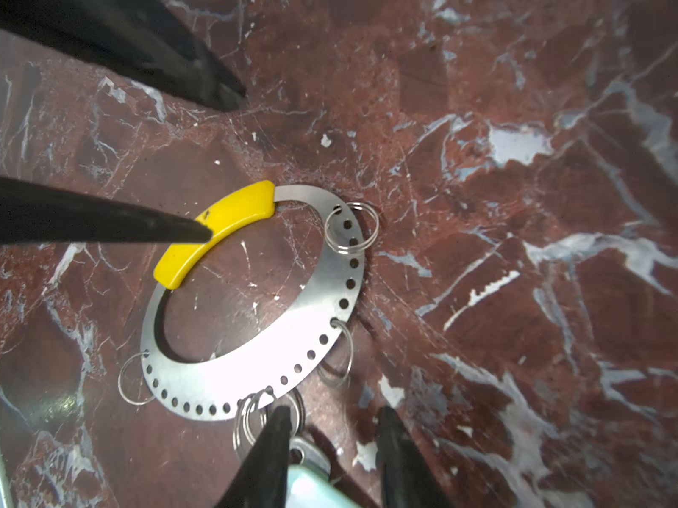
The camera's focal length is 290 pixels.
lens-to-point (45, 398) distance - 18 cm
point (383, 322) depth from viewpoint - 12 cm
point (45, 398) → point (362, 233) length - 23 cm
farther from camera (point (508, 490) vs point (237, 318)) - point (237, 318)
spatial distance point (383, 322) to point (237, 318) - 7 cm
point (354, 200) depth value - 13 cm
